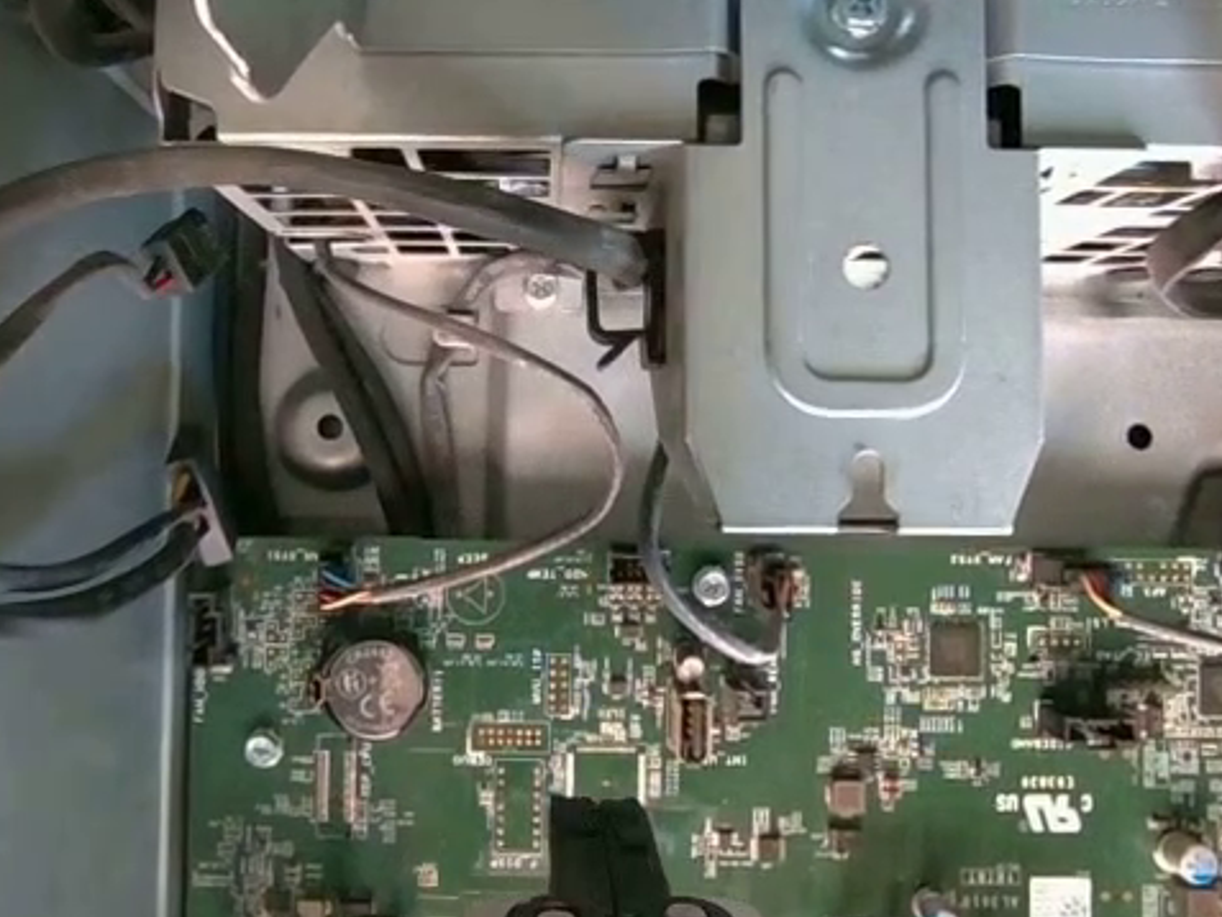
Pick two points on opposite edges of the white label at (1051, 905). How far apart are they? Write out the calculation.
Actual size ≈ 1.4 cm
Endpoints: (1028, 905), (1092, 905)
Size in pixels = 1092 − 1028 = 64 px
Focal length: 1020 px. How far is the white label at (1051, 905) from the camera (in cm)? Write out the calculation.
Distance = focal length × actual size ÷ size in pixels = 1020 × 1.4 ÷ 64 = 22.3 cm
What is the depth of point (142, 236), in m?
0.185
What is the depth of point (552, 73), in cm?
13.8
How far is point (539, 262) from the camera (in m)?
0.212
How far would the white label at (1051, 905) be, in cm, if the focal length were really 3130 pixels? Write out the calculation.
Distance = focal length × actual size ÷ size in pixels = 3130 × 1.4 ÷ 64 = 68.5 cm
